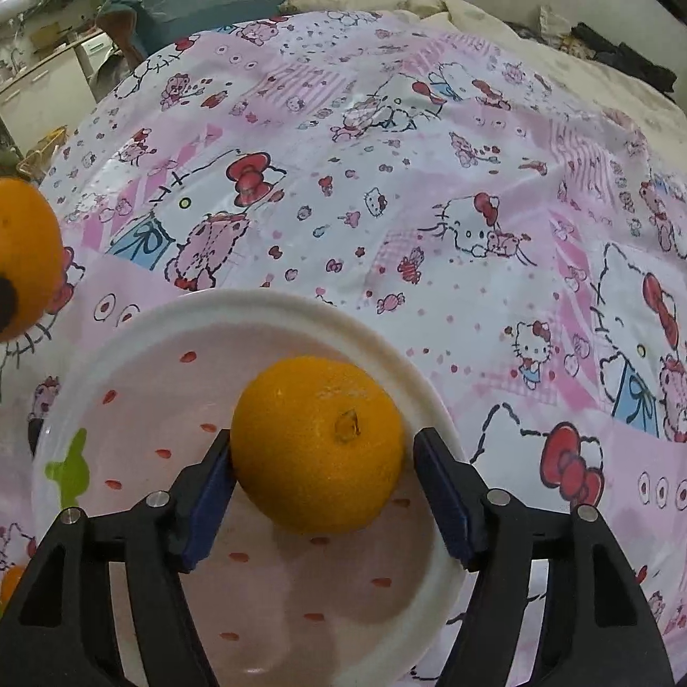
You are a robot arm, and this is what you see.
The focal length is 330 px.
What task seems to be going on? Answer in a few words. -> Picking up or placing an orange on a plate
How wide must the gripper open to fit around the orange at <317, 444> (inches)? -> Just about 2.3 inches.
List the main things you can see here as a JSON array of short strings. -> ["oranges", "pink and white plate", "Hello Kitty tablecloth", "black gripper fingers", "white cabinet in the background", "cream fabric in the background", "dark cloth-like items in the background"]
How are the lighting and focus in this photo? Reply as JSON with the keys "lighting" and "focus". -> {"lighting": "fairly even indoor light with soft shadows and some glare on the shiny surface", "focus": "mostly clear in the middle, softer in the background"}
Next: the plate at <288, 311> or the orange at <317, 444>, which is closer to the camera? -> the orange
